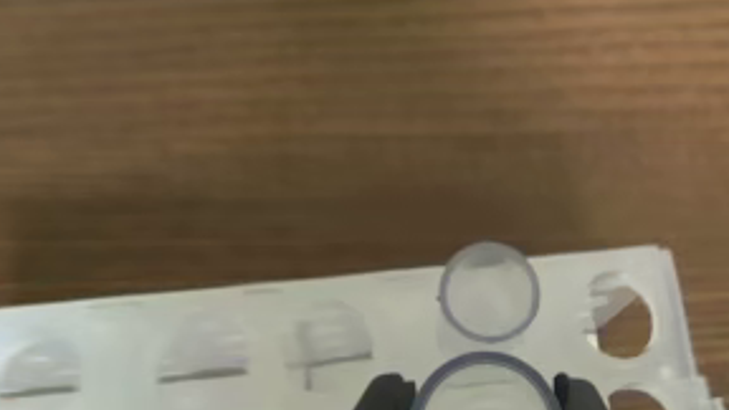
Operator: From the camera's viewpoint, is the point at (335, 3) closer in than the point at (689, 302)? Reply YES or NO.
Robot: NO
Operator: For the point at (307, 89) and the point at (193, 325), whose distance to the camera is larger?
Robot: the point at (307, 89)
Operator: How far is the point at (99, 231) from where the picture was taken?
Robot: 27.9 cm
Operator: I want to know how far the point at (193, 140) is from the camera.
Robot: 28.9 cm
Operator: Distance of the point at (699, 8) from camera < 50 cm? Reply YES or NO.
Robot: YES
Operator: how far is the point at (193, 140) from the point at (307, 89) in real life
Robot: 4.2 cm
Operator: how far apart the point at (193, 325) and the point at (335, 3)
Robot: 16.4 cm
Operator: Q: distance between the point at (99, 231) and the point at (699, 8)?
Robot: 23.2 cm
